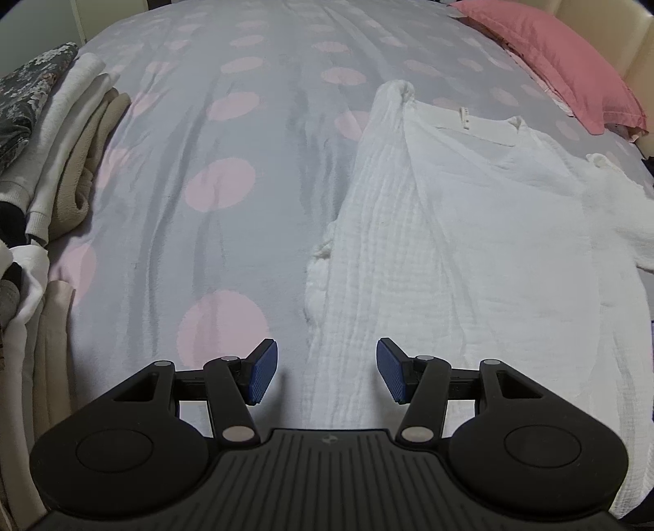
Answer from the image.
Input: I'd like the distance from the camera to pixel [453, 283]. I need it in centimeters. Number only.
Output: 23.0
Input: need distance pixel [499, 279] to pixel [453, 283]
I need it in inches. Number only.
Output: 1.9
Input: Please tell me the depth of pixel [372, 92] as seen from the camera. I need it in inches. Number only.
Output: 14.3
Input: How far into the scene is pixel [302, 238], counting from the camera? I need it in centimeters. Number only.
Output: 24.5
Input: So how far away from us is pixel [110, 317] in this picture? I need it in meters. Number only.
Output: 0.199
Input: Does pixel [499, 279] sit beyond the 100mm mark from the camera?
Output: yes
